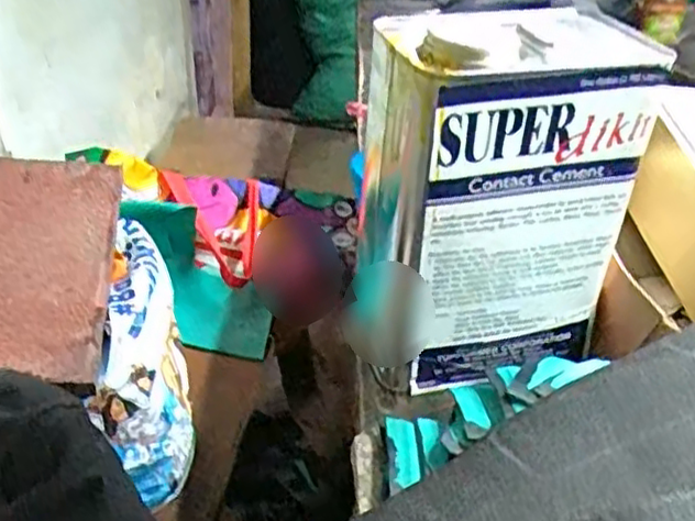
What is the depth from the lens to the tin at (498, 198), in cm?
51.2
